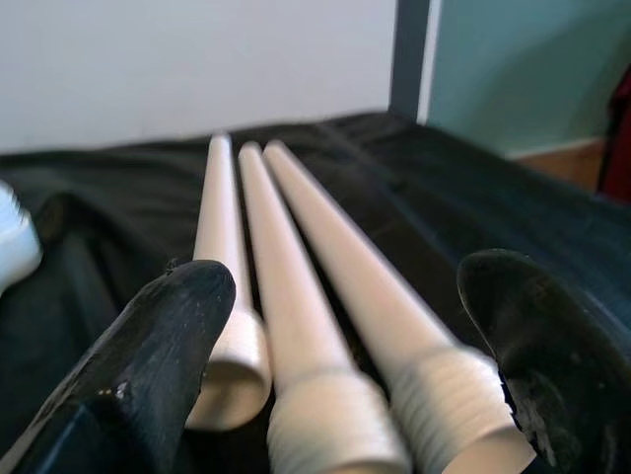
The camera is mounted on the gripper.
Give me the depth of the spot at pixel (74, 228).
A: 20.5 centimeters
B: 29.2 centimeters
C: 14.4 centimeters
-> B
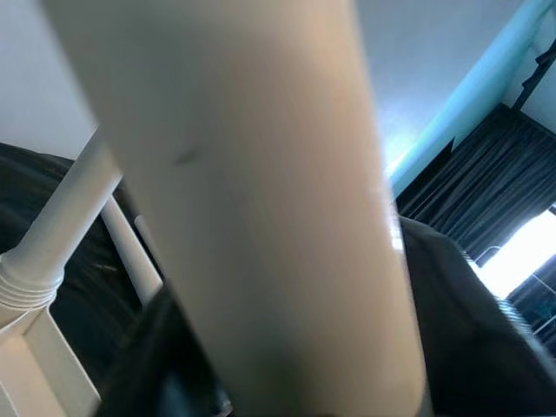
Give me the depth of the spot at pixel (101, 74).
A: 6.1 centimeters
B: 8.7 centimeters
-> A
